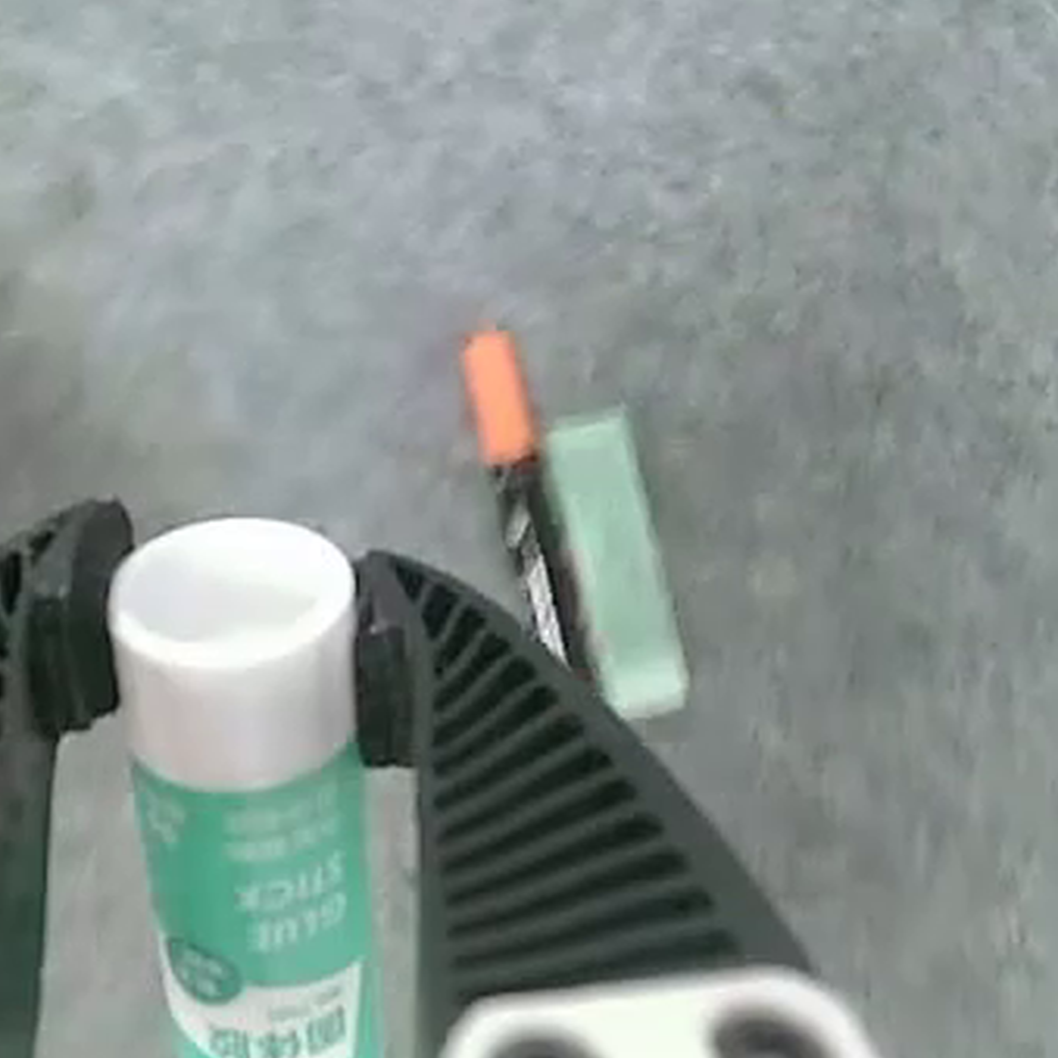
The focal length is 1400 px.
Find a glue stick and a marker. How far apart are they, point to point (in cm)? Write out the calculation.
Glue stick: at (229, 610), depth ≈ 12.0 cm
Marker: at (507, 438), depth ≈ 29.5 cm
Difference in the image plane ≈ 4.6 cm
Depth difference = 29.5 - 12.0 = 17.5 cm
Straight-line distance = √(difference in the image plane² + depth difference²) = √(4.6² + 17.5²) = 18.1 cm
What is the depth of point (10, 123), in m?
0.293
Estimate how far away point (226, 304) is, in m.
0.294
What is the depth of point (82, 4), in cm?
29.8
